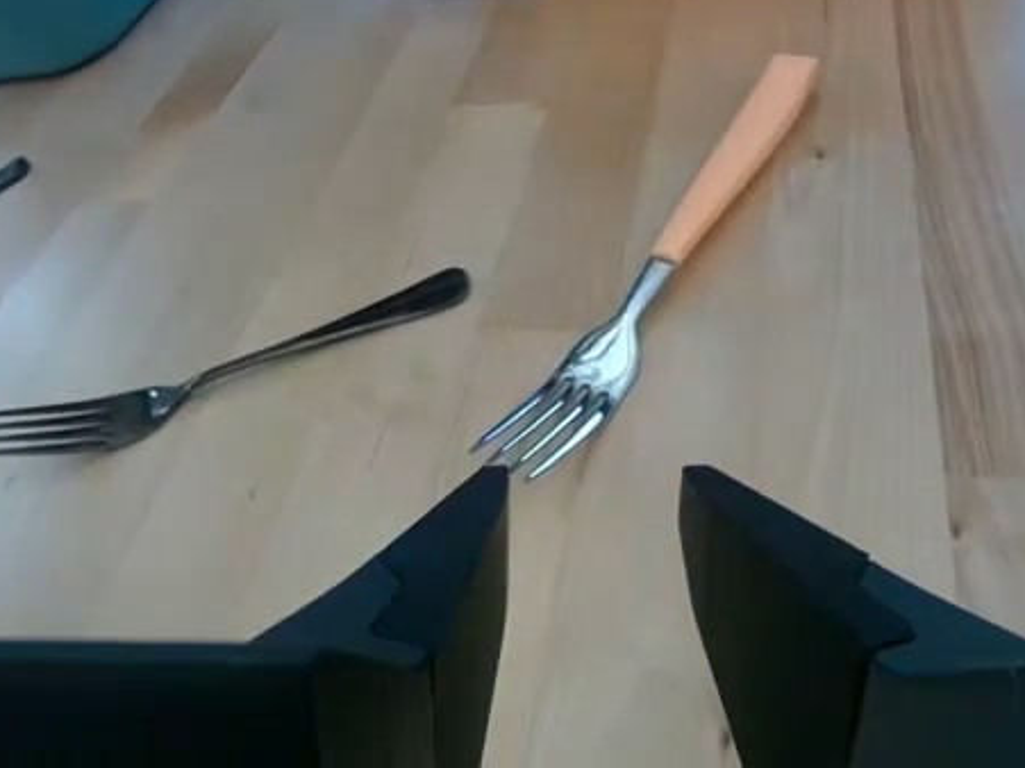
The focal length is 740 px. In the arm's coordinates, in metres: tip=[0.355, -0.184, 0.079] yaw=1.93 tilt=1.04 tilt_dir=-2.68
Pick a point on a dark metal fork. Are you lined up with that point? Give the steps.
Dark metal fork: at (137, 416)
Where the gripper would land if lowered straight down: (633, 672)
Offset right in the image: about -0.168 m
Offset up in the image: about 0.098 m
Image right, in the arm's axes = (cos(yaw), sin(yaw)) = (cos(1.93), sin(1.93)) = (-0.352, 0.936)
Image up, in the arm's axes = (-sin(yaw), cos(yaw)) = (-0.936, -0.352)
Move = offset right * image right + offset up * image up = -0.168 * (-0.352, 0.936) + 0.098 * (-0.936, -0.352) = (-0.033, -0.192) m
New position = tip + move = (0.355, -0.184) + (-0.033, -0.192) = (0.322, -0.376) m
Distance to move = sqrt((-0.033)^2 + (-0.192)^2) = 0.195 m
Lined up (within 0.02 m)? 0.195 >= 0.02, so no
